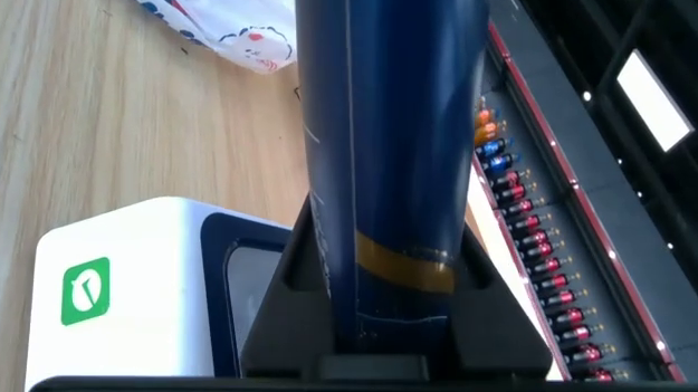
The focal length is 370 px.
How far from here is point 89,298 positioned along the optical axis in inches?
4.09

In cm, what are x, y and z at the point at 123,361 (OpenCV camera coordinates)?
(-6.0, 4.4, 9.7)

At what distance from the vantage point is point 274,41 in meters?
0.28

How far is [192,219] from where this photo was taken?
0.369ft

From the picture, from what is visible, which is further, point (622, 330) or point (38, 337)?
point (622, 330)

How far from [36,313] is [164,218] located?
0.05 meters

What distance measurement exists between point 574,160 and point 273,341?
1921mm

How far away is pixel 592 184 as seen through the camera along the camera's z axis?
1.62m

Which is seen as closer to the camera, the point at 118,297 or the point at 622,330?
the point at 118,297

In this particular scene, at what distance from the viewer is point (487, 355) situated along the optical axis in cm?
6.4

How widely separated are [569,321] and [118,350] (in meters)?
1.75

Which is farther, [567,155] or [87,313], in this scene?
[567,155]

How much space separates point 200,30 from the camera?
237mm

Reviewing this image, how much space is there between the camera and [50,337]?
10.3cm

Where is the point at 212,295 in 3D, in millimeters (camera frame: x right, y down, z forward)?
(-41, 30, 109)

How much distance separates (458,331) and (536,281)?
172.2cm

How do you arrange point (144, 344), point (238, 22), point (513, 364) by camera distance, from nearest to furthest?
point (513, 364), point (144, 344), point (238, 22)

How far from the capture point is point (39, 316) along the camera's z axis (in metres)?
0.11

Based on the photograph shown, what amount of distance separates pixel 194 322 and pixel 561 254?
1781 millimetres

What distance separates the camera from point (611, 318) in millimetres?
1530

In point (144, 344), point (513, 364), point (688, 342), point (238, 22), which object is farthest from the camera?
point (688, 342)

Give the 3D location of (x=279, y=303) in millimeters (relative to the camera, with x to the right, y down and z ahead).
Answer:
(-14, 22, 74)

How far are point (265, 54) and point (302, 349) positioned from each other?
0.27m
